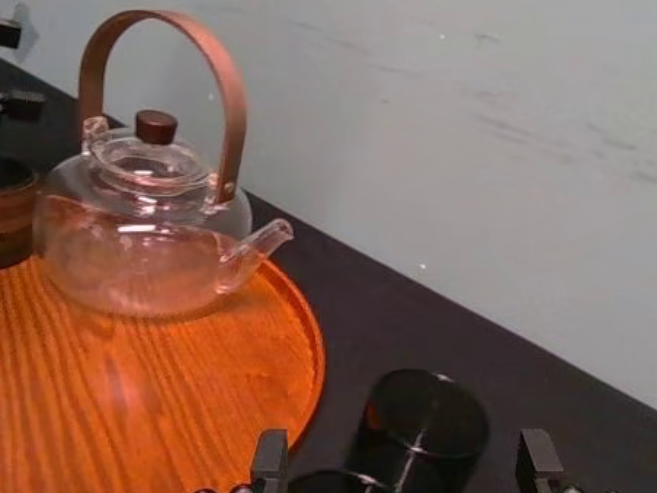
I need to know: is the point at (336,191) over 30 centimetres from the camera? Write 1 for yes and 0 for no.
1

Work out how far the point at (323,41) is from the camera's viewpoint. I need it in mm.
560 millimetres

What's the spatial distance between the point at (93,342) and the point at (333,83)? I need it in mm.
330 millimetres

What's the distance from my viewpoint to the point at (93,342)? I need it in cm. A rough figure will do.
37 centimetres

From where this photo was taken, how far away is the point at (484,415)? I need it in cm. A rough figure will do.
30 centimetres

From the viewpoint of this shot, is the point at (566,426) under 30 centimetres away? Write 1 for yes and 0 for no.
0

